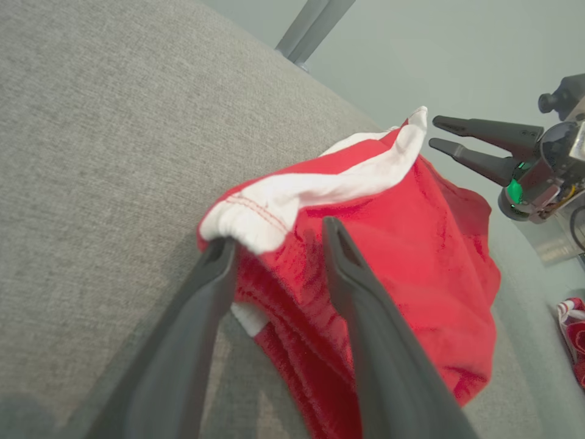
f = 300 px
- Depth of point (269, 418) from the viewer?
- I'd say 4 in.
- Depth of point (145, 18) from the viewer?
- I'd say 7 in.
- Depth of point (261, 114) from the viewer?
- I'd say 7 in.
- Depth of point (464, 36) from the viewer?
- I'd say 22 in.
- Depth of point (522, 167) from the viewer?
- I'd say 11 in.
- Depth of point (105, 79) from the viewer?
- I'd say 5 in.
